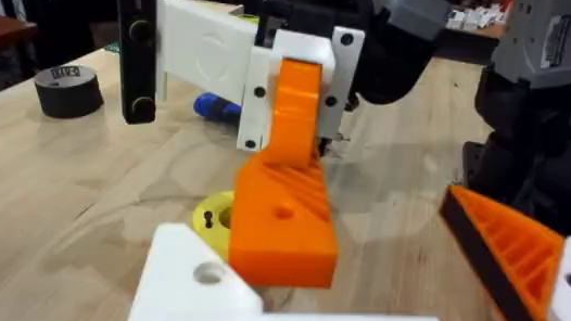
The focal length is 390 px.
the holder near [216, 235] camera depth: 37.1 centimeters
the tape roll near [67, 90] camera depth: 54.2 centimeters
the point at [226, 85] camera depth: 29.4 centimeters
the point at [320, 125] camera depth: 26.8 centimeters
